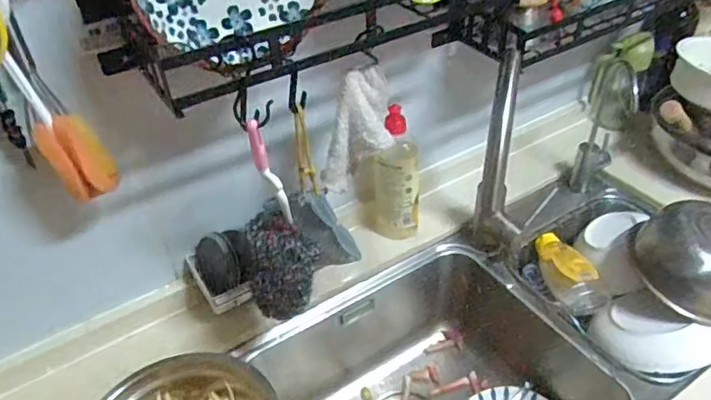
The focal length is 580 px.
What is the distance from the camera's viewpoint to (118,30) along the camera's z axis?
594mm

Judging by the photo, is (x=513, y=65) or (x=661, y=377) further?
(x=661, y=377)

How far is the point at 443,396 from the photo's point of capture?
91.6 cm

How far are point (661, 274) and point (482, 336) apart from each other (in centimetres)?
29.0

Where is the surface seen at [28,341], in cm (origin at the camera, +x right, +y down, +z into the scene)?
(-41.8, 18.1, 74.4)

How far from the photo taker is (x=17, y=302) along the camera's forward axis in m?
0.73

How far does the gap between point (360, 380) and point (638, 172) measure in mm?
580

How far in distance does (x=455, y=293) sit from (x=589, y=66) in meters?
0.50

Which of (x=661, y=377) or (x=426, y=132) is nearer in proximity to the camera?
(x=661, y=377)

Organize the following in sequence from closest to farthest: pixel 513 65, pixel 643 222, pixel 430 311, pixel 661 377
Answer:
pixel 513 65
pixel 661 377
pixel 643 222
pixel 430 311

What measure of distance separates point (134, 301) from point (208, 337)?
112 millimetres

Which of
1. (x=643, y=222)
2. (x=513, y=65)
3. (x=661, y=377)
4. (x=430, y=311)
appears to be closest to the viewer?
(x=513, y=65)

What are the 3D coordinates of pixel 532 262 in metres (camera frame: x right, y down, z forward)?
(0.285, 0.101, 0.920)

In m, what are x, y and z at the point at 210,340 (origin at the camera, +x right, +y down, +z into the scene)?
(-0.200, 0.194, 0.794)

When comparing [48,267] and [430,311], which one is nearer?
[48,267]

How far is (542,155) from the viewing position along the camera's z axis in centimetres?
106.1

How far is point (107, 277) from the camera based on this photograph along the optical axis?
0.79 metres

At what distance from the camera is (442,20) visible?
0.81m

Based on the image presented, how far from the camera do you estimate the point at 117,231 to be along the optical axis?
0.78m

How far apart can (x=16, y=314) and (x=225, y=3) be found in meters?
0.48

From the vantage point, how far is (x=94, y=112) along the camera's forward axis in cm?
63.6

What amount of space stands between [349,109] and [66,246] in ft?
1.36

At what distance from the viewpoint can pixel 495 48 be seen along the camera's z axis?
2.529ft
